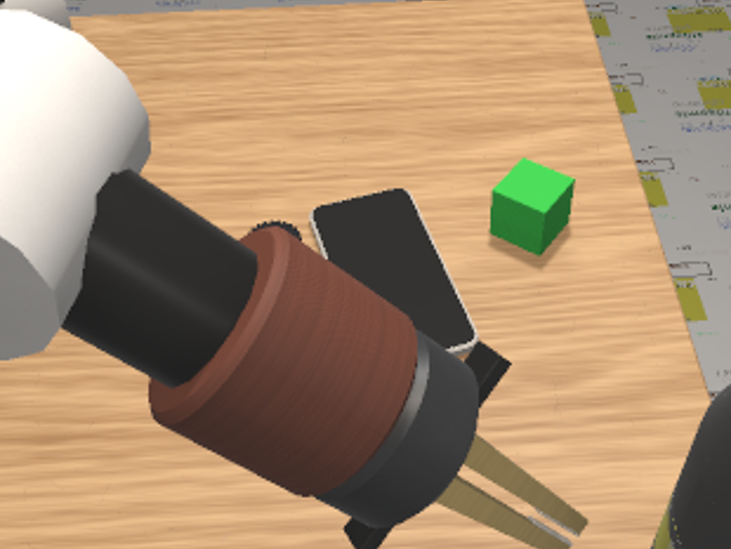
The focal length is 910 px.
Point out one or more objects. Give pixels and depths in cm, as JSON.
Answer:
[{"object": "cube", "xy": [531, 206], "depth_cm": 55.4}, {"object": "phone", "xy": [397, 262], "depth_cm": 57.0}]

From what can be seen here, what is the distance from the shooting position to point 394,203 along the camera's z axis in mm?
607

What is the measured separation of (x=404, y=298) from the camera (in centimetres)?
54.9

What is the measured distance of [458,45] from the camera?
743 mm

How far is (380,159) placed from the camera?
2.140 feet

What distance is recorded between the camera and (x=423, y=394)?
28.2 centimetres

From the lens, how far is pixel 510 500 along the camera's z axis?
0.46 meters

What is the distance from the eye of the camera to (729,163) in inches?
74.23
